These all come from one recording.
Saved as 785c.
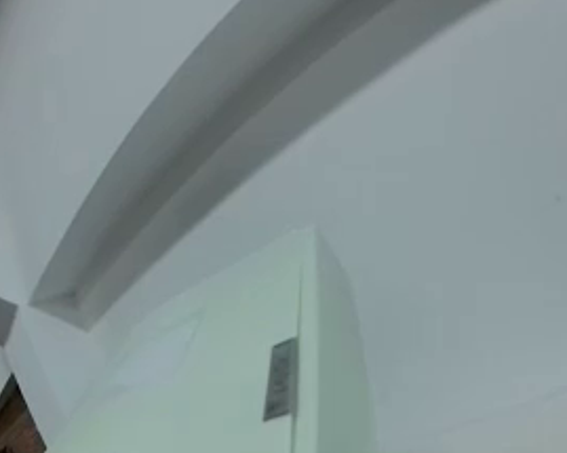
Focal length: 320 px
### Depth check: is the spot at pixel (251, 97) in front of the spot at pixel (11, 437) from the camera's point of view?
yes

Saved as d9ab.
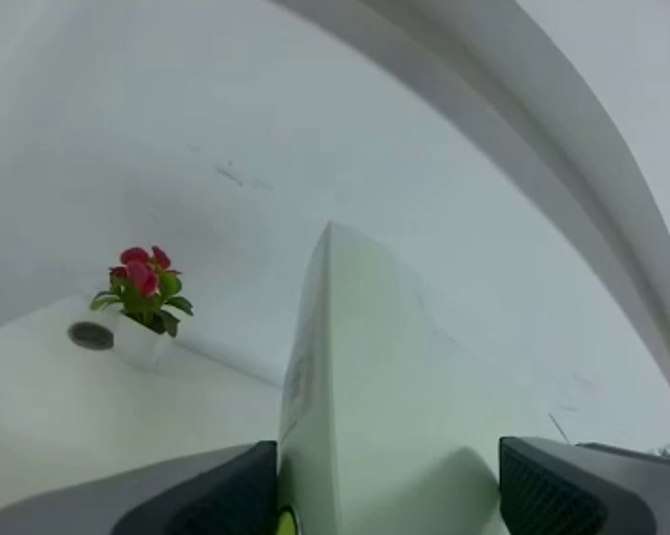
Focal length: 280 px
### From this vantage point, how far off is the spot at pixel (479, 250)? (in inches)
The camera is 21.1 in from the spot at pixel (479, 250).

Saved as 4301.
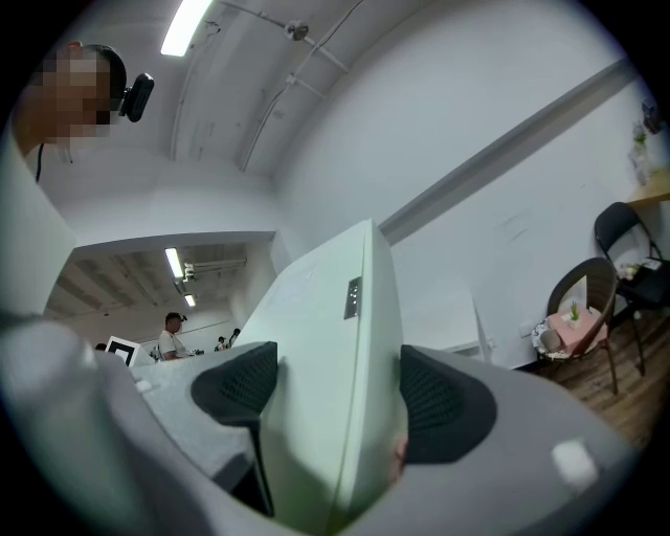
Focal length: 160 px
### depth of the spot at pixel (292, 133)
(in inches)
About 66.2 in from the camera.

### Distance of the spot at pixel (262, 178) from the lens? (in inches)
Looks like 82.2 in.

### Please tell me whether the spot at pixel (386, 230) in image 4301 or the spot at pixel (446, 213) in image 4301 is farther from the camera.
The spot at pixel (386, 230) in image 4301 is deeper.

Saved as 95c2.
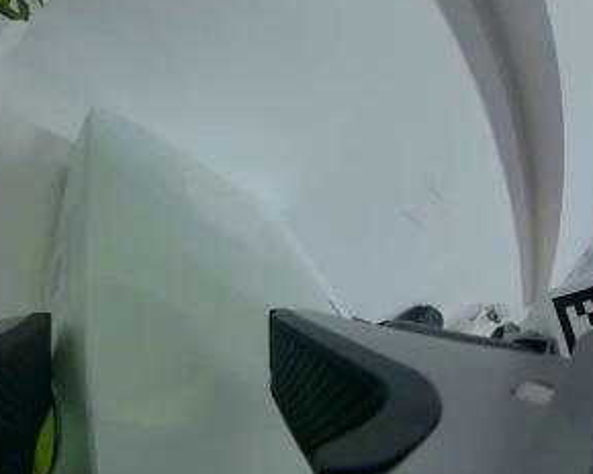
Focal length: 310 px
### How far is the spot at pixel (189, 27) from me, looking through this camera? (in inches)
I'd say 15.2 in.

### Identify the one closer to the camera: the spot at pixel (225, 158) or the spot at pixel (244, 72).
Pretty sure it's the spot at pixel (244, 72).

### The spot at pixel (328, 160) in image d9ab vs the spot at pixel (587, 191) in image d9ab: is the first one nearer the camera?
yes

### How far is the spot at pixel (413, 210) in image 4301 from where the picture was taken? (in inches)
Looks like 44.3 in.

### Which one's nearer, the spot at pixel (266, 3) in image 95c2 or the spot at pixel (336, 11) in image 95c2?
Pretty sure it's the spot at pixel (266, 3) in image 95c2.

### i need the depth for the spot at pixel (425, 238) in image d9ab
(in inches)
Looks like 20.3 in.

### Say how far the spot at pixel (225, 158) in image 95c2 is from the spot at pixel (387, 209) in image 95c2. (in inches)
It's about 20.8 in.

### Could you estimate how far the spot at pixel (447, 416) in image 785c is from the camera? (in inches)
That's 18.0 in.

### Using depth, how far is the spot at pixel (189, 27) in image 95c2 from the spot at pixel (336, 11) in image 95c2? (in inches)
approx 11.0 in

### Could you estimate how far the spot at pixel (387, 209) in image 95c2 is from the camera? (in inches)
It's 36.3 in away.

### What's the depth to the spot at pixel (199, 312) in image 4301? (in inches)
Roughly 194.4 in.

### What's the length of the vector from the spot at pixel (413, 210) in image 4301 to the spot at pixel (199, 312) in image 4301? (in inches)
approx 291.4 in

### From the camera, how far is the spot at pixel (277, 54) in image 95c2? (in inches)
The camera is 19.2 in from the spot at pixel (277, 54) in image 95c2.

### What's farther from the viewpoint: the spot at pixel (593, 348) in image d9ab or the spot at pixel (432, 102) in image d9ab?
The spot at pixel (593, 348) in image d9ab is further away.

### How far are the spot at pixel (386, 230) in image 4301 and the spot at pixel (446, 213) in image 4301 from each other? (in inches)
Straight line: 19.4 in.

